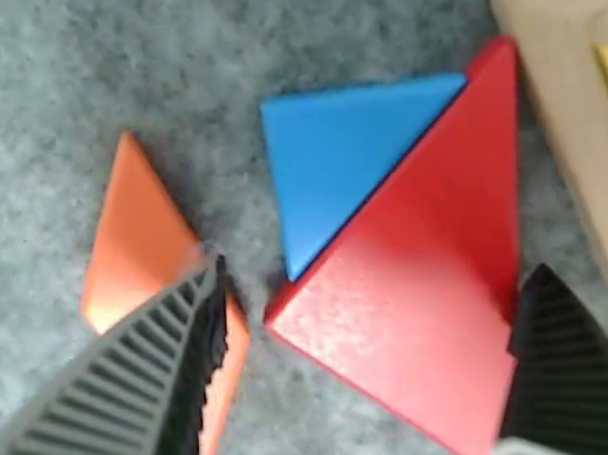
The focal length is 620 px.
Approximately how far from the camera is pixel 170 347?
10.0 centimetres

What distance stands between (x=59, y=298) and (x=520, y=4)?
0.125 m

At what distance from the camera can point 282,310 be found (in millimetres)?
140

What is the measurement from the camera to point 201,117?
13.6 cm

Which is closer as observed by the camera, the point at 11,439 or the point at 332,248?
the point at 11,439

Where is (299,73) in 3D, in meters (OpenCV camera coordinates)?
(-0.001, -0.033, 0.131)

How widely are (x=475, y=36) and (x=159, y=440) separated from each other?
9.7 cm

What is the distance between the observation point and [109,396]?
0.293 ft

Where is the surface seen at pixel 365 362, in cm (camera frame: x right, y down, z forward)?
(1.4, 3.1, 14.6)

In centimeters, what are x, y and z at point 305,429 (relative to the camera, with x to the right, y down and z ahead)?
(0.0, 5.4, 17.1)

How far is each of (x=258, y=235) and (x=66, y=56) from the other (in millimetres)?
58

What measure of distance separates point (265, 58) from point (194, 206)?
0.128ft

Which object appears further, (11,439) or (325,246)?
(325,246)

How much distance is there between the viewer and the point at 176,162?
141mm

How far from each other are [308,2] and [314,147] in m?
0.030

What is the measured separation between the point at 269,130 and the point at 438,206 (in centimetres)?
3.8

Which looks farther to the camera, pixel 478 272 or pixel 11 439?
pixel 478 272

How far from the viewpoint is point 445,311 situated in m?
0.140

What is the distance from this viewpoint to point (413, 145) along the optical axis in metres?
0.127

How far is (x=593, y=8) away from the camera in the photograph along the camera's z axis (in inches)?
4.47

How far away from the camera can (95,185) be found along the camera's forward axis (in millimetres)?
143
